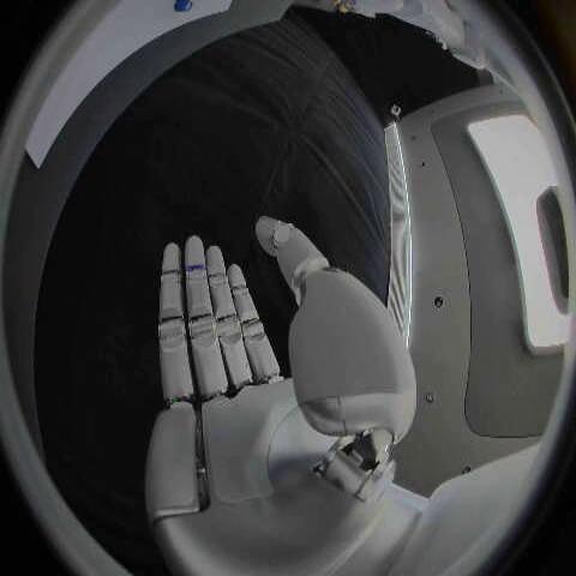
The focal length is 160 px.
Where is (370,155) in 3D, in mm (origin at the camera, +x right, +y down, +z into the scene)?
(994, -1206, 1451)

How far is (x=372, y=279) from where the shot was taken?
1298 mm

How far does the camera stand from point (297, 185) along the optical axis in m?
0.82

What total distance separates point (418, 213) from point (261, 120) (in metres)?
1.87

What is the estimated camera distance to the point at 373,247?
133.4 cm

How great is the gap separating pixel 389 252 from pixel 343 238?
3.059ft

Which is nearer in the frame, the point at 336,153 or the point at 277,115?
the point at 277,115

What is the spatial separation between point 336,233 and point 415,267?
1.14m

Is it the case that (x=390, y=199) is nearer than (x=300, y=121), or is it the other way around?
(x=300, y=121)

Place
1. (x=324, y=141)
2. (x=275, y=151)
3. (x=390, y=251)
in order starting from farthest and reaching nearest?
(x=390, y=251)
(x=324, y=141)
(x=275, y=151)

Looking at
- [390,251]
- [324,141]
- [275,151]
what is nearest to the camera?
[275,151]

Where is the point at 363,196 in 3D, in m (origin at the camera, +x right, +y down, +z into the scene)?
(0.717, -0.655, 1.258)

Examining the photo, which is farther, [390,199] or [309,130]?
[390,199]

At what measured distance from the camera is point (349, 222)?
111.0 centimetres

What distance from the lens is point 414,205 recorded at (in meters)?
1.48

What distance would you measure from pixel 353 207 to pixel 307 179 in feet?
1.63

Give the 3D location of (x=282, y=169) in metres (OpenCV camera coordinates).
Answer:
(-0.002, -0.494, 0.763)

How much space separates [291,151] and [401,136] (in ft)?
7.93

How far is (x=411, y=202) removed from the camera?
1.52m

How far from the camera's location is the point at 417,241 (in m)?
1.42

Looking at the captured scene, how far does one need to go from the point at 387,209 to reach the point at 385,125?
1718 mm

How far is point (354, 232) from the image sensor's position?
1142 millimetres

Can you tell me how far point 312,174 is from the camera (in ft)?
2.93
